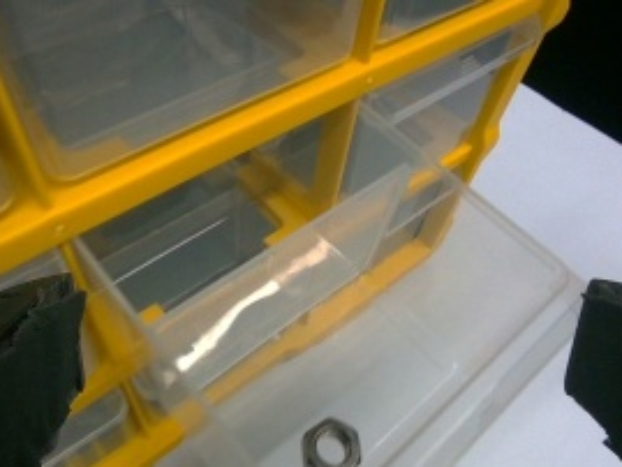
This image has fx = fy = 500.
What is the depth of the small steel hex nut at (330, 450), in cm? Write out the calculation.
Actual size ≈ 2.1 cm
Edges: (304, 450), (359, 450)
Size in the image = 359 − 304 = 55 px
Depth = focal length × actual size / size in the image = 500 × 2.1 / 55 = 19.1 cm
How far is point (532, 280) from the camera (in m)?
0.167
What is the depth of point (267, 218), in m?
0.263
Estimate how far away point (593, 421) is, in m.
0.338
